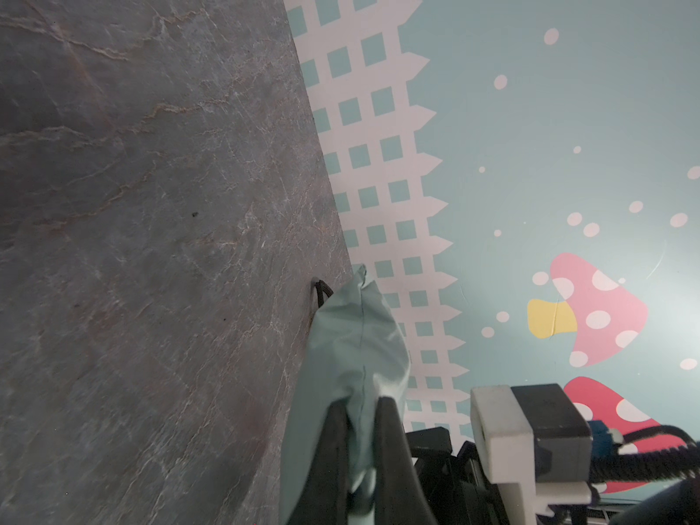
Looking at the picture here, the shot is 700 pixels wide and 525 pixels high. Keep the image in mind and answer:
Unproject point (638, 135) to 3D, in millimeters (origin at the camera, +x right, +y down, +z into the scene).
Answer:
(354, -146, 345)

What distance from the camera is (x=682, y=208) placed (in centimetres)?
36.1

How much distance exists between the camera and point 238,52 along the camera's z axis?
255 millimetres

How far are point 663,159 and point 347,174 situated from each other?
409 millimetres

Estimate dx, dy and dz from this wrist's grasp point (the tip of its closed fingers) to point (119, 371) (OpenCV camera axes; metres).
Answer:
(-0.111, -0.001, 0.045)

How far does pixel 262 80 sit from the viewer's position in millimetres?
287

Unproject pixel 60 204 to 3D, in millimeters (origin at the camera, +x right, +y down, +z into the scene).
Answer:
(-122, -23, 127)

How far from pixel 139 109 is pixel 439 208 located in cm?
37.9

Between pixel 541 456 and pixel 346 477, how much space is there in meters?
0.13

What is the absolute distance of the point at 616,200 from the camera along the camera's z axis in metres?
0.38

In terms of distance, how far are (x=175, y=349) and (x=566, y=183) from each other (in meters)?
0.47

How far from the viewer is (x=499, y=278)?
1.518ft

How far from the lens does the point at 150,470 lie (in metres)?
0.15

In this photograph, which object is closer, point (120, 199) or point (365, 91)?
point (120, 199)

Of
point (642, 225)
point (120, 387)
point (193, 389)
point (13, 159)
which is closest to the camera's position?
point (13, 159)

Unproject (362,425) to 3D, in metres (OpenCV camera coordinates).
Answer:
(0.004, 0.042, 0.082)

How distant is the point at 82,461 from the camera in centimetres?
12.5

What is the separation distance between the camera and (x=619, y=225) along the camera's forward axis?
0.39 metres

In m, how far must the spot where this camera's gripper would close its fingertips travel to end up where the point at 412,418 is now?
0.62

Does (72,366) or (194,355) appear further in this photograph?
(194,355)

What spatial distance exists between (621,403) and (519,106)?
498 millimetres

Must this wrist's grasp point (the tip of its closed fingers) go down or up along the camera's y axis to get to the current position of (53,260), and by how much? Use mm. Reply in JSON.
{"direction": "up", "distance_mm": 49}

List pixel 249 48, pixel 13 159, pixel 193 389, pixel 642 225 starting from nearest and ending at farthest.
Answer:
pixel 13 159 < pixel 193 389 < pixel 249 48 < pixel 642 225

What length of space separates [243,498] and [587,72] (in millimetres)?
522

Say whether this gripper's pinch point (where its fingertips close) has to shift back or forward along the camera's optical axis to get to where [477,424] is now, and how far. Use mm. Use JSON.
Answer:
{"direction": "forward", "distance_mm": 65}

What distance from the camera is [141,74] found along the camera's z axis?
0.550 feet

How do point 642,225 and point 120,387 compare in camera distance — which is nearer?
point 120,387
